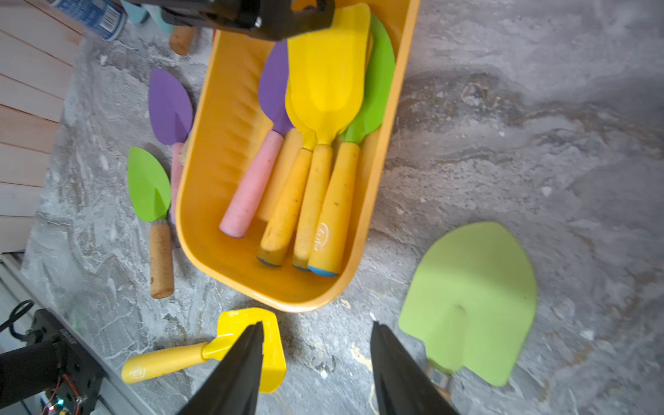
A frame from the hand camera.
1. Say the robot moves its gripper 100 mm forward in the direction it's pointing. Would the fingertips end up short of where they'd be level with the storage box at pixel (231, 124)? Write 1 for yes and 0 for no.
1
2. Looking at the picture, is the storage box at pixel (231, 124) down or up from the purple shovel at pixel (243, 206)? Just say which.
up
3. State whether the purple shovel at pixel (243, 206) appears to the right or left of the fingertips in the image.
left
